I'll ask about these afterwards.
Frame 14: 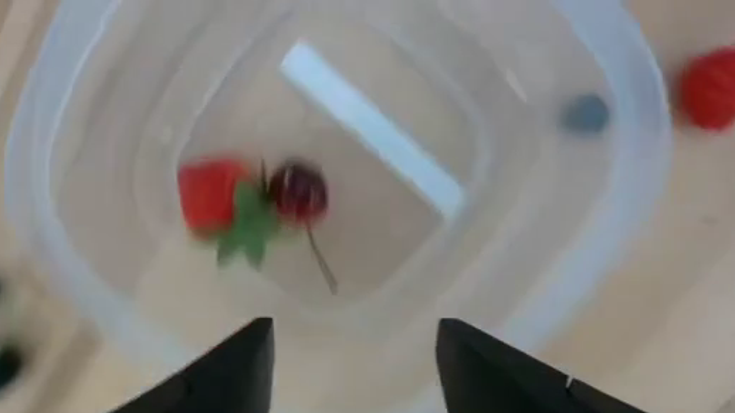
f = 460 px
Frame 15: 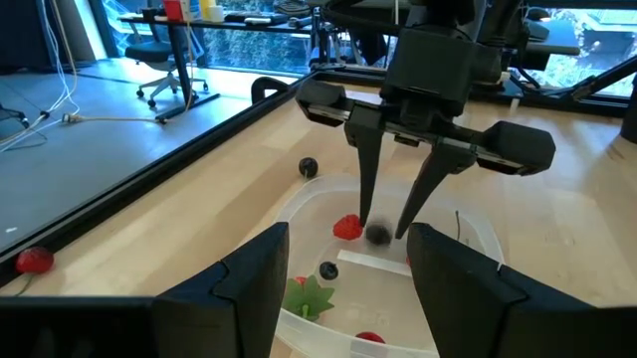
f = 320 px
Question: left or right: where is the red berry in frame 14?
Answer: right

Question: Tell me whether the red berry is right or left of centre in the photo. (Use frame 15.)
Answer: left

